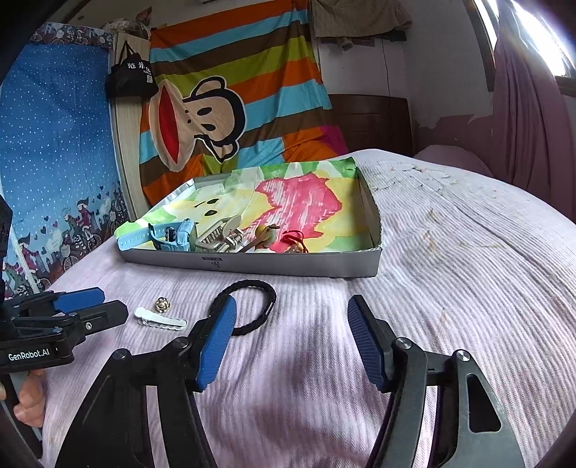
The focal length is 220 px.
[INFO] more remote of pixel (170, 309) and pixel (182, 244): Pixel (182, 244)
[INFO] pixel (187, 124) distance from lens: 1145 millimetres
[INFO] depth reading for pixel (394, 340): 74 millimetres
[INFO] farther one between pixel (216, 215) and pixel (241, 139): Pixel (241, 139)
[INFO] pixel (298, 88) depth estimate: 1197 millimetres
